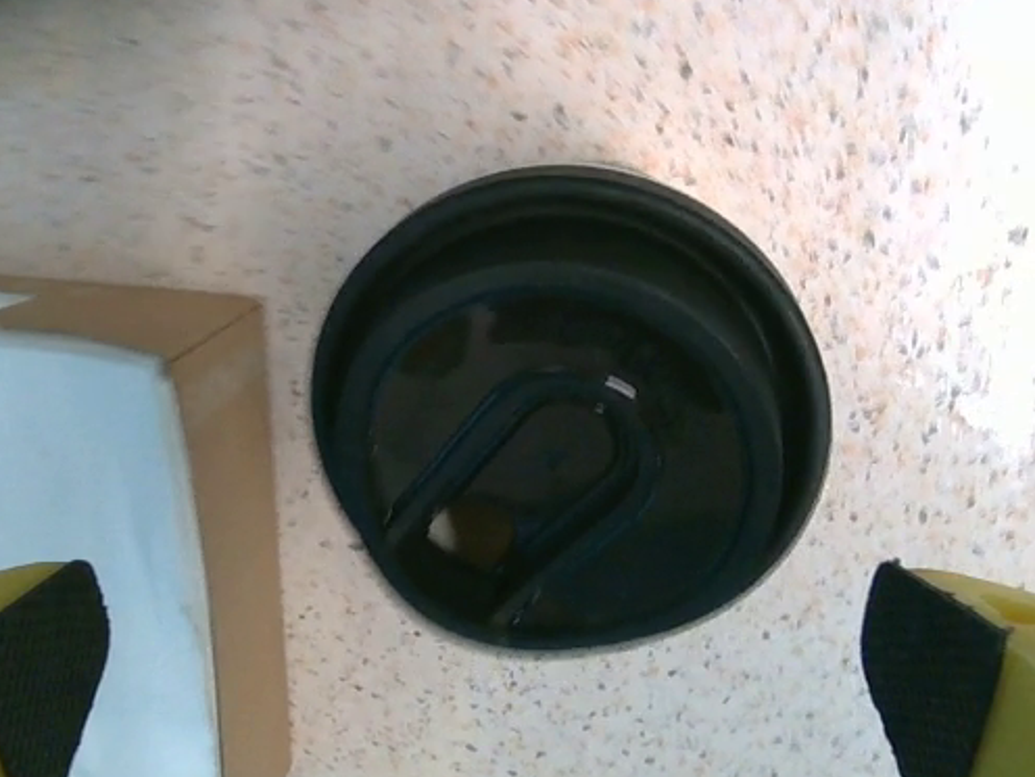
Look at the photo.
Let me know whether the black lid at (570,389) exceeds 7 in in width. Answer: no
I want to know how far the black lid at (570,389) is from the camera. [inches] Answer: Roughly 4.8 in from the viewpoint.
